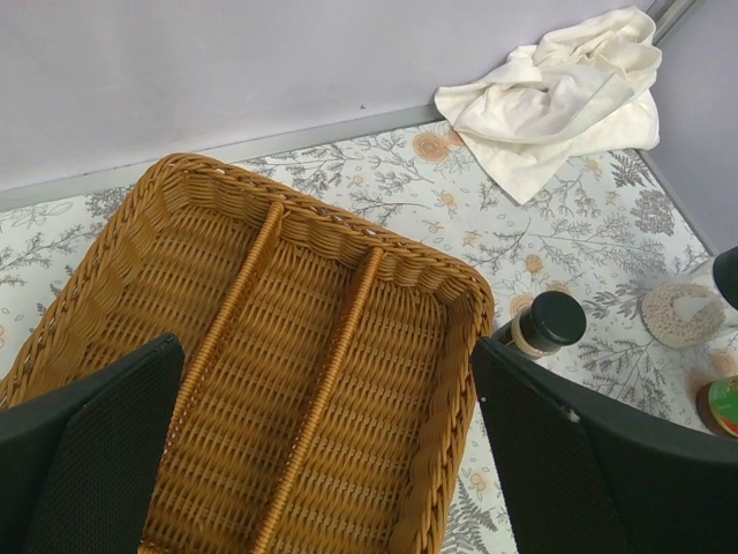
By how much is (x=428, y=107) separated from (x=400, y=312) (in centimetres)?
27.2

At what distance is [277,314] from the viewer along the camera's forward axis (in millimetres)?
410

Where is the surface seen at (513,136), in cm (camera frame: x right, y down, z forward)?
(15.3, -15.0, 54.2)

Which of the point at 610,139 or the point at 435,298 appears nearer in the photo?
the point at 435,298

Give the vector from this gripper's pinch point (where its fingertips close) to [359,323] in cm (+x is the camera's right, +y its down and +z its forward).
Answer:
(0.3, 2.0, 27.8)

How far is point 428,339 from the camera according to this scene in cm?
43.1

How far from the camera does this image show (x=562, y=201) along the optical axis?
55.0 centimetres

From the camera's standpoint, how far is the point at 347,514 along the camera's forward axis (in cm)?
35.9

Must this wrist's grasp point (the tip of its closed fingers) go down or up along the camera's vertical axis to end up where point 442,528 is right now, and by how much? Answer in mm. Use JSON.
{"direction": "down", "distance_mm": 142}

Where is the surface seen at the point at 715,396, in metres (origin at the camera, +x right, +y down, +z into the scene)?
(0.311, 0.108, 0.463)

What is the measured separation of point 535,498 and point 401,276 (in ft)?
1.089

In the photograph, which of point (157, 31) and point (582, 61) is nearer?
point (157, 31)

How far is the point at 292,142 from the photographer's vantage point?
1.684 ft

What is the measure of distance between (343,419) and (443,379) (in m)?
0.086

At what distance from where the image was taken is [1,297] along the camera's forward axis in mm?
370

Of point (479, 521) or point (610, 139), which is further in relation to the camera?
point (610, 139)

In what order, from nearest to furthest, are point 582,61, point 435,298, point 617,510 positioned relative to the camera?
point 617,510
point 435,298
point 582,61

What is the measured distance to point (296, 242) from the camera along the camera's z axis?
43.2cm

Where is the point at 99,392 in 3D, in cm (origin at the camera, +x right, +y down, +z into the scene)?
(-5.3, 2.3, 9.4)

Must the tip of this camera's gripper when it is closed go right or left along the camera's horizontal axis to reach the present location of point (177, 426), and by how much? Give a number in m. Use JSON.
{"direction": "left", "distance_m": 0.126}

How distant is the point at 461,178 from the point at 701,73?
322 millimetres

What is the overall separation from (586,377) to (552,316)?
14.2 centimetres

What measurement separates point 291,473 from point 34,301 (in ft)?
0.816

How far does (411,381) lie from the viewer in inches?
16.30

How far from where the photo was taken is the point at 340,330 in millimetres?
378

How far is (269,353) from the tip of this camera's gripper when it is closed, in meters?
0.258

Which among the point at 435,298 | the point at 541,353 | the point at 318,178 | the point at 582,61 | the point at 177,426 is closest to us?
the point at 177,426
